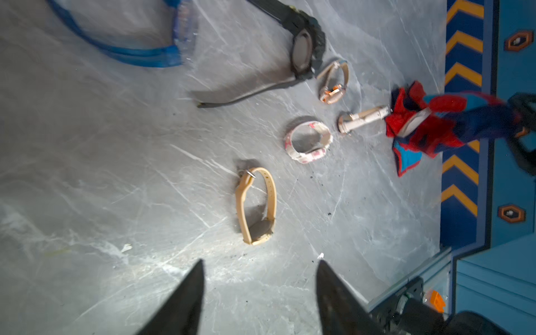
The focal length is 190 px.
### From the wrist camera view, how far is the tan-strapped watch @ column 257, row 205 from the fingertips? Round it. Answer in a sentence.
Right now, the tan-strapped watch @ column 257, row 205 is 5 inches from the gripper tips.

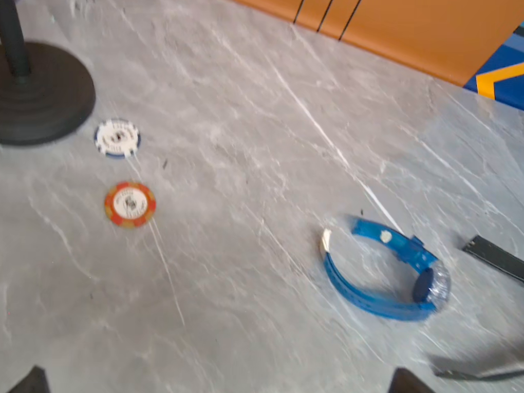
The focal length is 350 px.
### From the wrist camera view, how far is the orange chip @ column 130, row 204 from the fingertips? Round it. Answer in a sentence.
Right now, the orange chip @ column 130, row 204 is 8 inches from the gripper tips.

